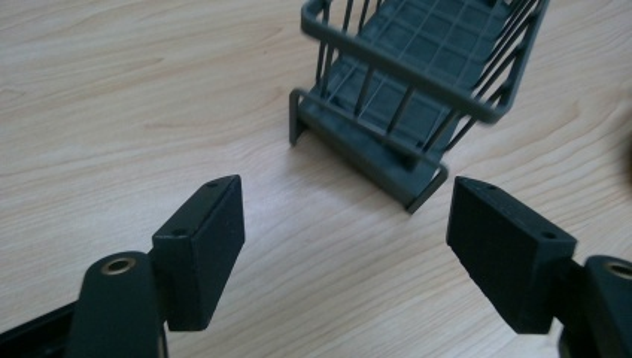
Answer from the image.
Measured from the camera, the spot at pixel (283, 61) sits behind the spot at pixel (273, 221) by six centimetres.
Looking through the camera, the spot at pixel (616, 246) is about twenty-two centimetres away.
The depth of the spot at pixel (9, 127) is twenty-one centimetres.
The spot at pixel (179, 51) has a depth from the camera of twenty-five centimetres.
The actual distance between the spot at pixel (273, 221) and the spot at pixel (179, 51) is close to sixteen centimetres.
